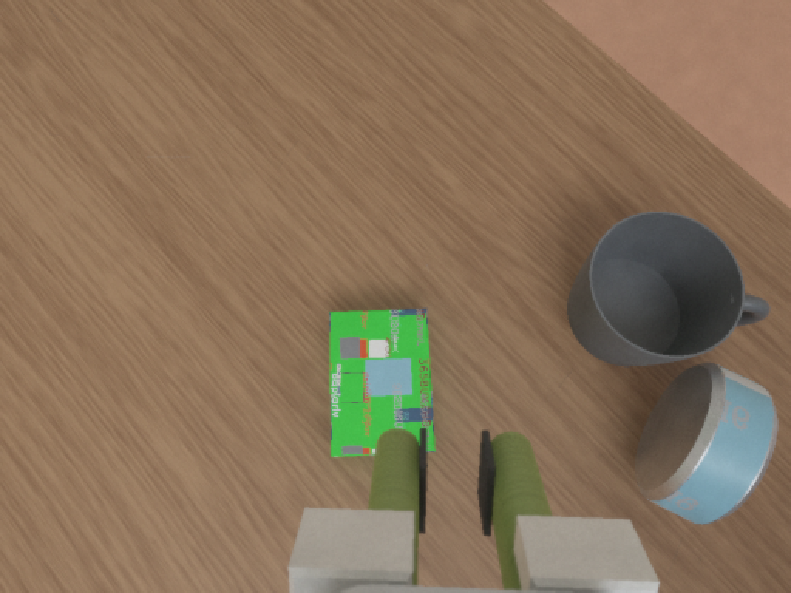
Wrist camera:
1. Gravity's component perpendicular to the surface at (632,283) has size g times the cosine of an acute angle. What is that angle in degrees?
0
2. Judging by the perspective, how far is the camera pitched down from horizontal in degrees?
74
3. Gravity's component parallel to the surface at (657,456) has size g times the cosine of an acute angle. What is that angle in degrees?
0
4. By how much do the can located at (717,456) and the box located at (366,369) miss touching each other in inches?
4.6
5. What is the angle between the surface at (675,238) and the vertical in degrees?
4
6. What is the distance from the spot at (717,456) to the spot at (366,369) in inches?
7.6
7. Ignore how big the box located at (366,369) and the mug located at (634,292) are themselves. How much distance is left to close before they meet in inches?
3.6
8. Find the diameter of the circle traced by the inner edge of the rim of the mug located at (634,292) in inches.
3.3
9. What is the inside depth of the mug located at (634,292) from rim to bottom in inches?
2.5
